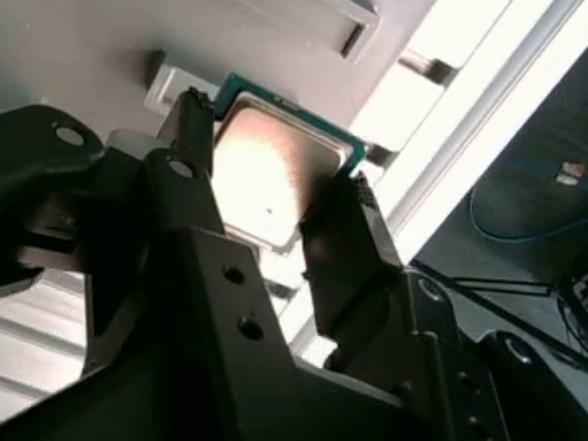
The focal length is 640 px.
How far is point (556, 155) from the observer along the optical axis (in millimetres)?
1268

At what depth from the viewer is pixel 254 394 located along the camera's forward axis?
7.1 cm

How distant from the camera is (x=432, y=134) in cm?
25.8

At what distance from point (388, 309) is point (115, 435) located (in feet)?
0.23

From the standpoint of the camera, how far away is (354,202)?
0.15 m

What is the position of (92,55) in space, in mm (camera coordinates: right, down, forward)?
(-72, -59, 220)

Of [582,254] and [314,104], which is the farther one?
[582,254]

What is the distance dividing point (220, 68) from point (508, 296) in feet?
4.08

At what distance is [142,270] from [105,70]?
0.492 feet

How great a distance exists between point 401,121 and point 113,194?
0.17 metres

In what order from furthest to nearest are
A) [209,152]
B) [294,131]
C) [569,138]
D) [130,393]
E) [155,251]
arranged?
[569,138] > [294,131] > [209,152] > [155,251] > [130,393]

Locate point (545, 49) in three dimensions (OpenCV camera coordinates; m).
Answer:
(0.091, -0.063, 0.242)

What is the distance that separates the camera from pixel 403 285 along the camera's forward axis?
124mm

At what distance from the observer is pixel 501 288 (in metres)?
1.41

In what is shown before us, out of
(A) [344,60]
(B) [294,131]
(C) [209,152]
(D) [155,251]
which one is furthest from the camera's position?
(A) [344,60]

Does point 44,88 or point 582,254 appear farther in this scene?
point 582,254

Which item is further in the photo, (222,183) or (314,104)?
(314,104)

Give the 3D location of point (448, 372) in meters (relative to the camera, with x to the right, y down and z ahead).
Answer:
(0.023, 0.022, 0.098)

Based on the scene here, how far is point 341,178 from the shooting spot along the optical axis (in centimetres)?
15.3

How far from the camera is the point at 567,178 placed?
1.30m

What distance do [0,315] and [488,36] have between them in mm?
244

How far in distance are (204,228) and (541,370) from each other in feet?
0.21

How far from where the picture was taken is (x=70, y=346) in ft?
1.01
